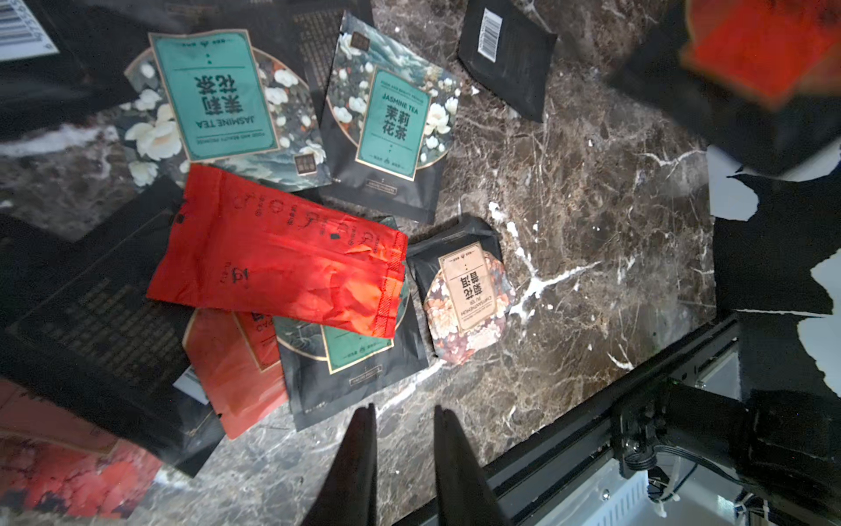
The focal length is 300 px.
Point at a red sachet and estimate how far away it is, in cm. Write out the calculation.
Position in the image: (267, 253)
Edges: (270, 314), (292, 195)
Apparent span = sqrt((292 - 270)^2 + (314 - 195)^2) = 121 px
Actual span: about 5.0 cm
Distance = focal length * actual span / apparent span = 300 * 5.0 / 121 = 12.4 cm
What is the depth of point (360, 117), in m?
0.163
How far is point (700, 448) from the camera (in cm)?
29.2
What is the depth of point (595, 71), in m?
0.292
